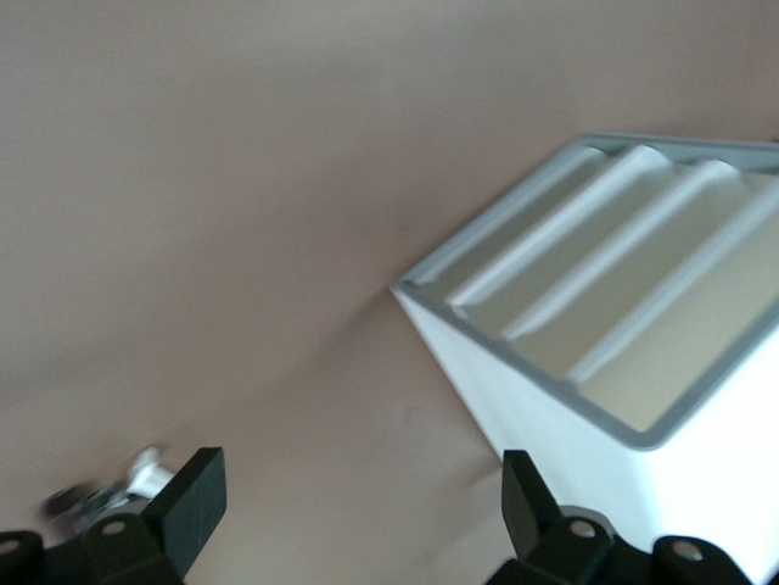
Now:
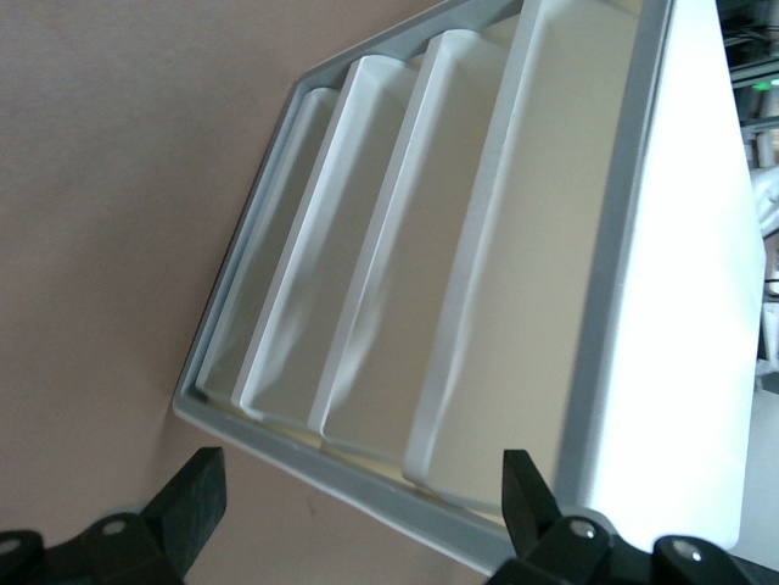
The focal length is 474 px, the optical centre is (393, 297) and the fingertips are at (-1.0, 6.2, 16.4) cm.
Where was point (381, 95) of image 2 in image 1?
[639, 176]
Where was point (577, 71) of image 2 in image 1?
out of view
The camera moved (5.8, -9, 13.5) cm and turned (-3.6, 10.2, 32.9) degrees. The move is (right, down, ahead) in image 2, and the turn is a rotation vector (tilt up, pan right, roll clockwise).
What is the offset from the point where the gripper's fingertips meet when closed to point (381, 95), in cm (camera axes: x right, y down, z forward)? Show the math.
In image 1: (639, 176)
Lens distortion: small
With the camera's turn undone = (639, 176) rotated by (3.6, -10.2, -32.9) degrees = (442, 65)
Shift in x = 442 − 381 = 61 px
Pixels from centre = 442 − 393 = 49 px
Depth = (focal length × move right − pixels from centre × move ahead) ÷ shift = (474 × 5.8 − 49 × 13.5) ÷ 61 = (2749.2 − 661.5) ÷ 61 = 2087.7 ÷ 61 = 34.2 cm
Right of the camera = (x − centre x) × depth ÷ focal length = (381 − 393) × 34.2 ÷ 474 = -0.9 cm
Down from the camera = (y − centre y) × depth ÷ focal length = (95 − 297) × 34.2 ÷ 474 = -14.6 cm
From the fingertips = (right, down, depth) − fingertips = (-0.9, -14.6, 34.2) − (-1.0, 6.2, 16.4) = (0.1, -20.8, 17.8) cm
Would closing now pinch that exact spot? no
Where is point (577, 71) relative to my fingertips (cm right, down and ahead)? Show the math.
In image 1: out of view, so can't triangulate
Depth ≈ 22.4 cm
Right of the camera ≈ 8.8 cm
Down from the camera ≈ -10.8 cm
From the fingertips = (right, down, depth) − fingertips = (8.8, -10.8, 22.4) − (-1.0, 6.2, 16.4) = (9.8, -17.0, 6.0) cm
Would closing now pinch that exact spot? no
